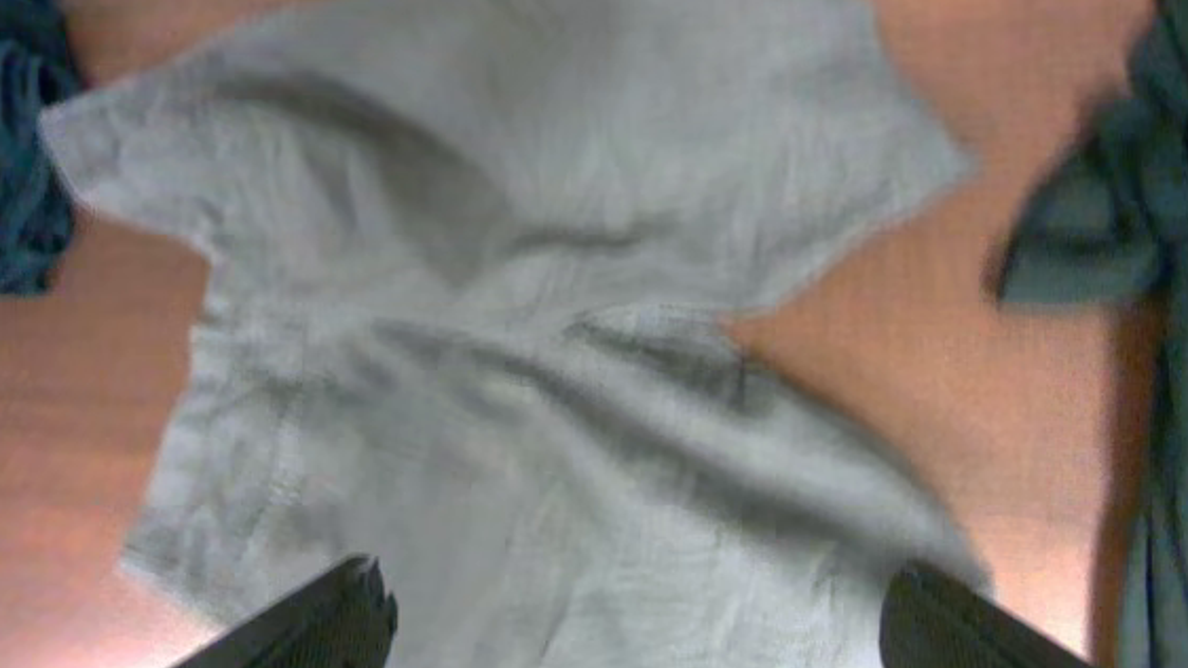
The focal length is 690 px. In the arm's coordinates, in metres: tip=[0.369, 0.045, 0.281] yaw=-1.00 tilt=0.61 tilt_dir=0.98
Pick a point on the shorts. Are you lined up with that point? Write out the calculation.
Shorts: pixel (557, 345)
Spot straight below the gripper: (780, 474)
Error right in the image ≈ -0.132 m
Error up in the image ≈ 0.074 m
Image right, in the arm's axes = (cos(yaw), sin(yaw)) = (cos(-1.00), sin(-1.00)) = (0.540, -0.841)
Image up, in the arm's axes = (-sin(yaw), cos(yaw)) = (0.841, 0.540)
Move = error right × image right + error up × image up = -0.132 × (0.540, -0.841) + 0.074 × (0.841, 0.540) = (-0.009, 0.151) m
Goal = tip + move = (0.369, 0.045) + (-0.009, 0.151) = (0.360, 0.196) m
Distance to move = √((-0.009)² + 0.151²) = 0.151 m
Lined up (within 0.02 m)? 0.151 ≥ 0.02, so no
